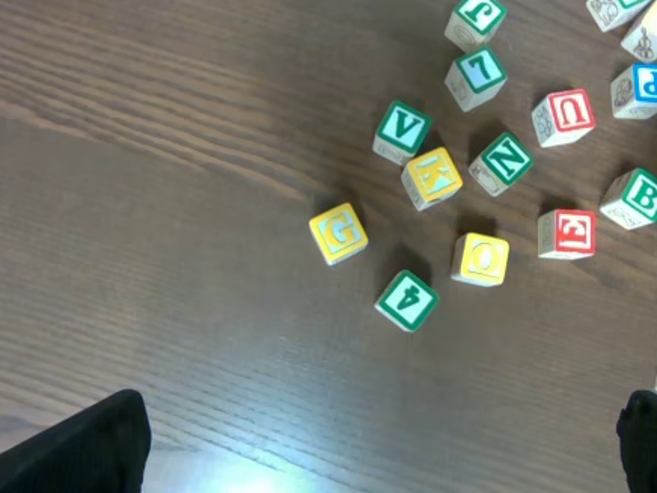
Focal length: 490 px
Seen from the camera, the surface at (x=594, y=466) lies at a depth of 325 mm.
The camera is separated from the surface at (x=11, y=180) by 358 mm.
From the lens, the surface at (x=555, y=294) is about 343 mm away.
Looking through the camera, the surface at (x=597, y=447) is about 327 mm away.
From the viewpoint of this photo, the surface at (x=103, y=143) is 362 mm away.
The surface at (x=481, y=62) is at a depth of 338 mm.
